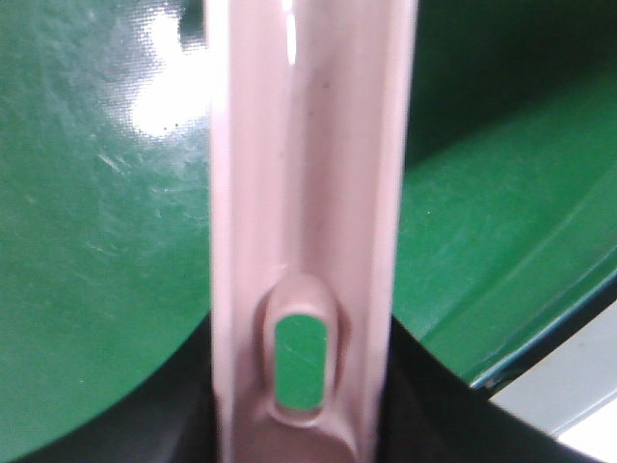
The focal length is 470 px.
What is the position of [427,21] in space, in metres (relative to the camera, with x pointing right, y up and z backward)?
(0.040, 0.057, -0.146)

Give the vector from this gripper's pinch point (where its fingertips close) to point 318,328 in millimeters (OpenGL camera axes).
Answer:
(9, -20, -82)

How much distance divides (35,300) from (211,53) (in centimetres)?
14.4

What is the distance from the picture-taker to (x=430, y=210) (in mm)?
182

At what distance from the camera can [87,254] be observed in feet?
0.667

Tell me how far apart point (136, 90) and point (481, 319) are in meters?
0.171

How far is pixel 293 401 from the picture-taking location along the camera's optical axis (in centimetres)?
21.6

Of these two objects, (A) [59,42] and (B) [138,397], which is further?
(A) [59,42]

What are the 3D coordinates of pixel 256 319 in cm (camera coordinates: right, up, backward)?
(-0.8, -2.2, -9.6)

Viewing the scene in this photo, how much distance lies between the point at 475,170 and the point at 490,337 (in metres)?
0.090

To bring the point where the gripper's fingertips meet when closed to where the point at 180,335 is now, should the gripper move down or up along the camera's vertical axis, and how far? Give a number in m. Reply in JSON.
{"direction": "down", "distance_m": 0.030}

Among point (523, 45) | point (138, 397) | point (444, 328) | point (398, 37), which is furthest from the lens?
point (444, 328)

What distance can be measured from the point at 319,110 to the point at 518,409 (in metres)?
0.174

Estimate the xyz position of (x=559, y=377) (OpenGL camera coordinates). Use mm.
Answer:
(109, -69, -199)

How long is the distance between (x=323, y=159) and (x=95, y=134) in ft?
0.331

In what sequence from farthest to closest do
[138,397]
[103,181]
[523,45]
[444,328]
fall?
[444,328] > [103,181] > [523,45] > [138,397]

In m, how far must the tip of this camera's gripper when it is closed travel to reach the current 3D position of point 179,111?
0.089

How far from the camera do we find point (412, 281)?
202mm

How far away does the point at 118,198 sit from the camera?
188 mm

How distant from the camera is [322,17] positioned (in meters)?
0.108

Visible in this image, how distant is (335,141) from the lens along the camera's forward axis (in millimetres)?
109

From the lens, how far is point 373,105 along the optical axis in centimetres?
10.2

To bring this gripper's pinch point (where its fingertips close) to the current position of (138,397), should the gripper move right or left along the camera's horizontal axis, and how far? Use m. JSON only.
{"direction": "left", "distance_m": 0.024}

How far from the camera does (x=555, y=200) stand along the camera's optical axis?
0.177 m

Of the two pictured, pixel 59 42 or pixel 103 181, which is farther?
pixel 103 181

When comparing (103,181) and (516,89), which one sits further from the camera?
(103,181)
